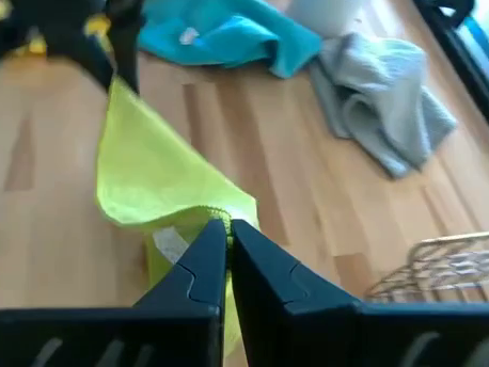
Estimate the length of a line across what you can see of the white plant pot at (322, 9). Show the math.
True size: about 10.0 cm
Edge pixels: (286, 10), (358, 10)
Size in the image = 358 - 286 = 72 px
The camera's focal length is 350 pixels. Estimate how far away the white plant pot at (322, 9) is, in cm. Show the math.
Depth = focal length * true size / size in the image = 350 * 10.0 / 72 = 48.6 cm
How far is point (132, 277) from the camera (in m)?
0.345
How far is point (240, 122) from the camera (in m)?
0.440
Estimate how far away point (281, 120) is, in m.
0.446
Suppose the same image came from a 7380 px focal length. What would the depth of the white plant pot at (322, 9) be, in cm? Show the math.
Depth = focal length * true size / size in the image = 7380 * 10.0 / 72 = 1025.0 cm
